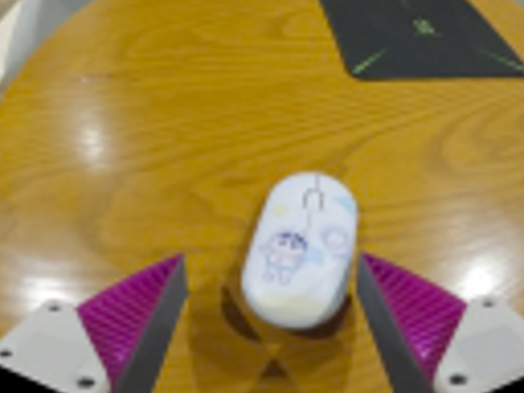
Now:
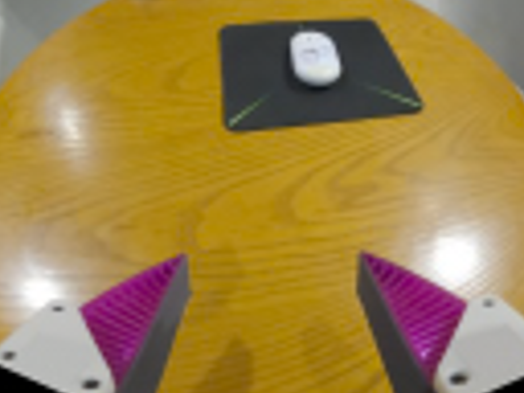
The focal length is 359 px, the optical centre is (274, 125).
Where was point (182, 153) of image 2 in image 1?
[301, 98]
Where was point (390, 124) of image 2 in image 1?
[509, 86]
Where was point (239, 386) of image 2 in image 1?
hidden
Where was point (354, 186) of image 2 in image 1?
[495, 140]
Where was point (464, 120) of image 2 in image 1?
out of view
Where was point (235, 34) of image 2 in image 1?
out of view
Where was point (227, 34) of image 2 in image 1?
out of view
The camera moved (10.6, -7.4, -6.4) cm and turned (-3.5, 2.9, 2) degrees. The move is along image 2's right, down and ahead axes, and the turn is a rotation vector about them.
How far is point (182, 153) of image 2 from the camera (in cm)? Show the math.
In image 1: (301, 98)
Lens distortion: small
With the camera's turn undone = (301, 98) rotated by (3.5, -2.9, -2) degrees = (282, 75)
Parallax in x = 282 - 182 = 100 px
Pixels from centre = 282 - 274 = 8 px
Depth = (focal length * move right - pixels from centre * move ahead) / parallax = (359 * 10.6 - 8 * (-6.4)) / 100 = (3805.4 - (-51.2)) / 100 = 3856.6 / 100 = 38.6 cm
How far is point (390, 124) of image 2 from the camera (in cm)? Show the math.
In image 1: (509, 86)
Lens distortion: too large to triangulate
Depth by eye ~ 41.2 cm
